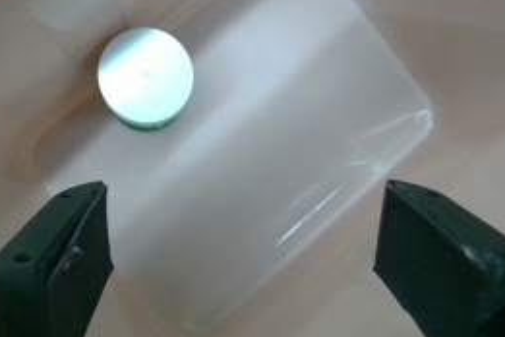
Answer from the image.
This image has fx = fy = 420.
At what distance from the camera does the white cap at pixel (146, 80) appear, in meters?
0.177 m
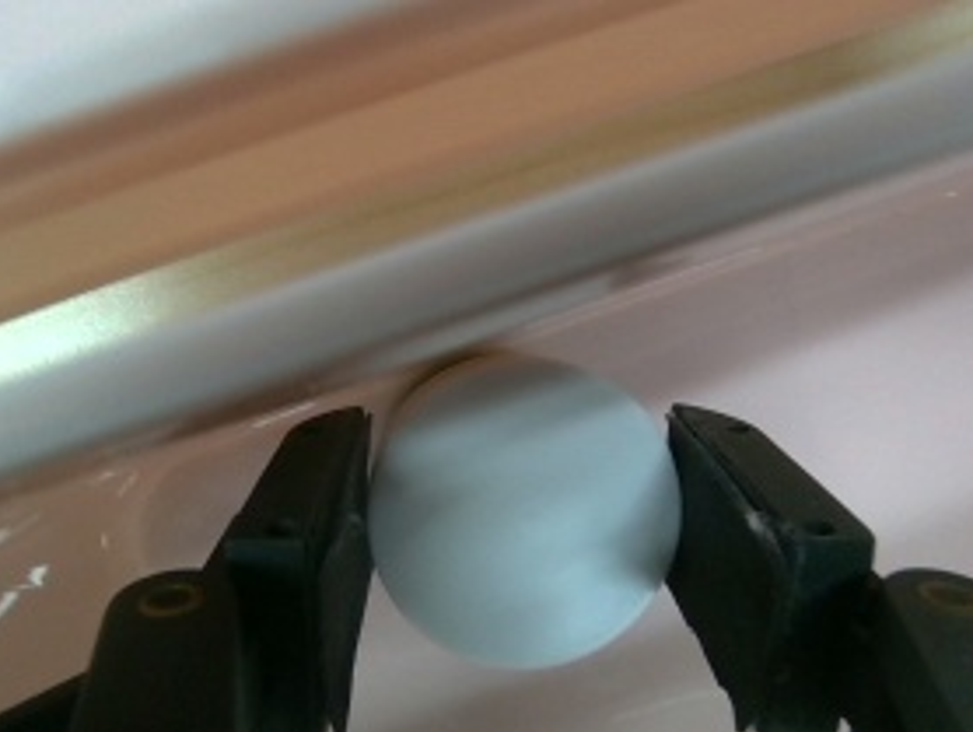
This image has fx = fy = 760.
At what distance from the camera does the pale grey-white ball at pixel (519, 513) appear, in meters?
0.091 m
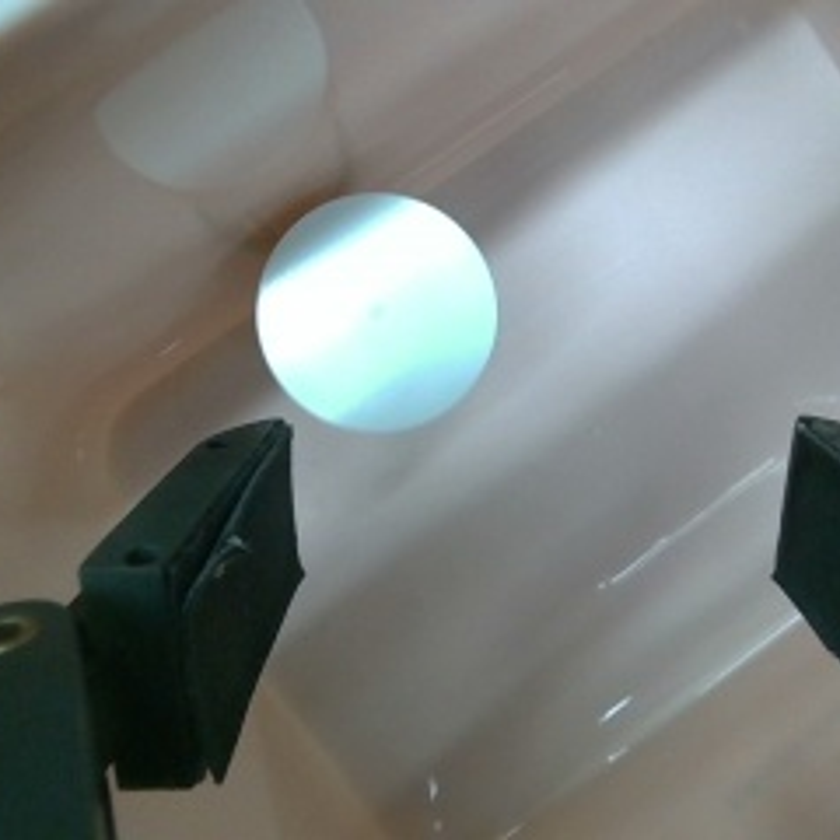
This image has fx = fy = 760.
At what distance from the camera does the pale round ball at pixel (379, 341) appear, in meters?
0.128 m
